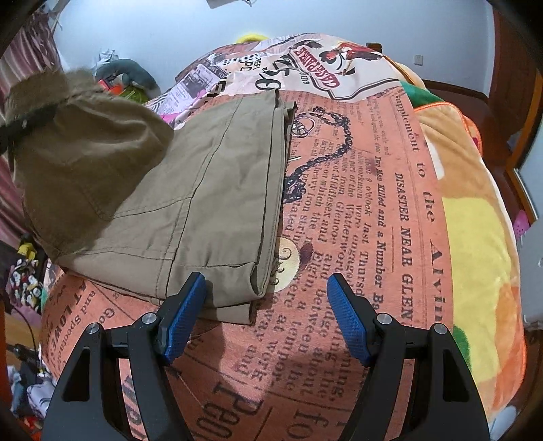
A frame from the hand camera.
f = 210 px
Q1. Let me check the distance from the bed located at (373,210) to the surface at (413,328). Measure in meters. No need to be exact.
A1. approx. 0.12m

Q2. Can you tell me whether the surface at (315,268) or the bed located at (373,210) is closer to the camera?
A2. the surface at (315,268)

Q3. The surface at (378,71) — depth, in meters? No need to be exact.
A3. approx. 0.28m

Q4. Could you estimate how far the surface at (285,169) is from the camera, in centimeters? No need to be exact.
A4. approx. 19cm

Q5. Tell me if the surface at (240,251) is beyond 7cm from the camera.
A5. yes

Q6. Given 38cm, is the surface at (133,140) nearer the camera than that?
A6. yes

